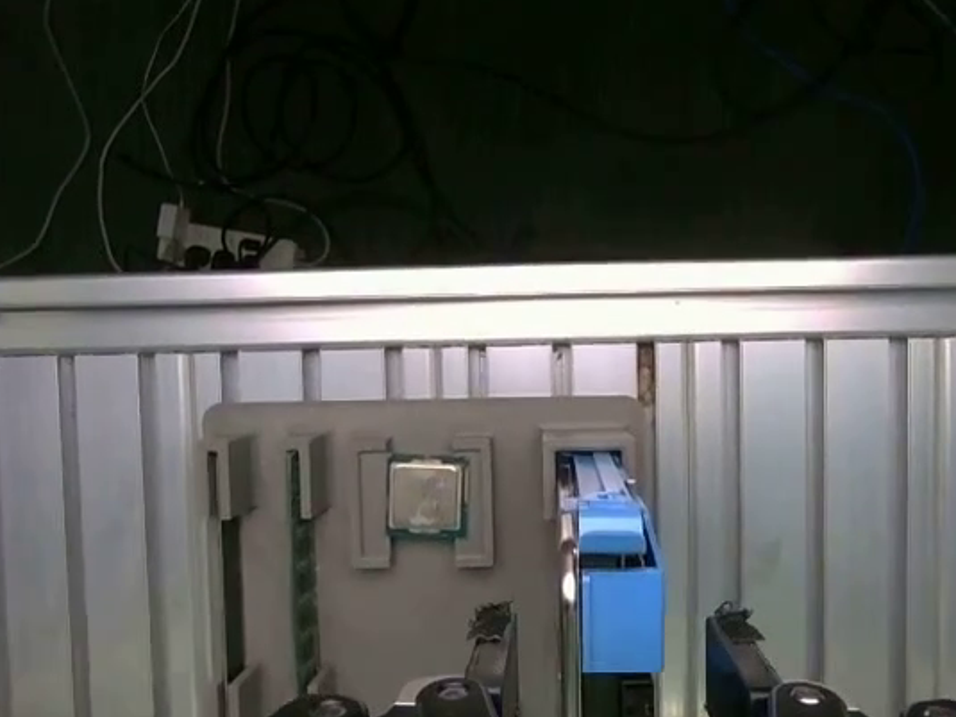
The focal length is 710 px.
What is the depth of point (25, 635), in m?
0.34
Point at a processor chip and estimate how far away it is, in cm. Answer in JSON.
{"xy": [426, 487], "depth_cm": 31.7}
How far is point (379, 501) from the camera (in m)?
0.32
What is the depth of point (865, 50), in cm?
113.9
